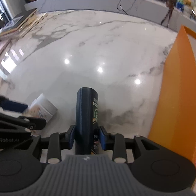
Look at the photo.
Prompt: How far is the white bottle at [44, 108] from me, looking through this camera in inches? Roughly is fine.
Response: About 6 in from the camera.

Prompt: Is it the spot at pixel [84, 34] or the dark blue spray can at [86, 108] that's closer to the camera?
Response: Going with the dark blue spray can at [86, 108].

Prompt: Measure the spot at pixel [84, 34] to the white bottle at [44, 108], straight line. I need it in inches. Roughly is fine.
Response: Just about 10 in.

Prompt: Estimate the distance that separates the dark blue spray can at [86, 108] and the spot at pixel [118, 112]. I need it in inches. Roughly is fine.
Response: I get 3 in.

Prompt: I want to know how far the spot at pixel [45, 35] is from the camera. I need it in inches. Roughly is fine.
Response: Approximately 12 in.

